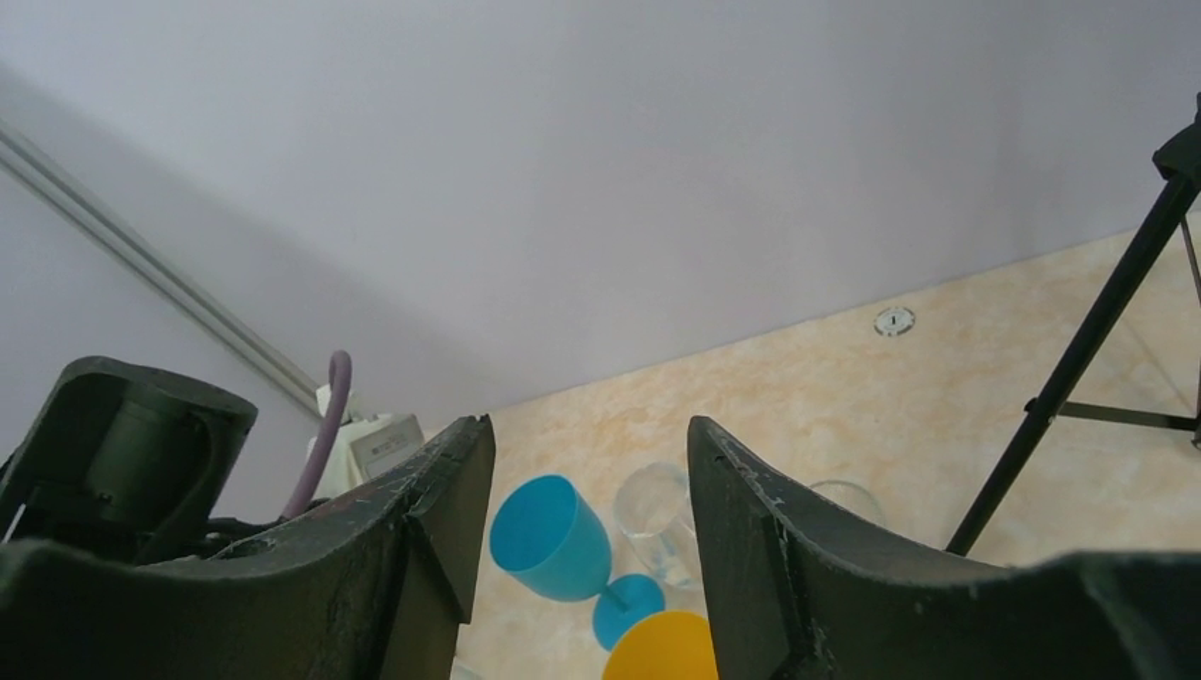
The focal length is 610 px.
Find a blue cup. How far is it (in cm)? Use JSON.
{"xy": [557, 553], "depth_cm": 44.0}
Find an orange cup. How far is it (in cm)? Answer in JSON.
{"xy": [664, 648], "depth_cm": 36.4}
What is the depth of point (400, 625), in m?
0.082
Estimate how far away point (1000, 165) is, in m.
0.561
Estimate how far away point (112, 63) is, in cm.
62.1
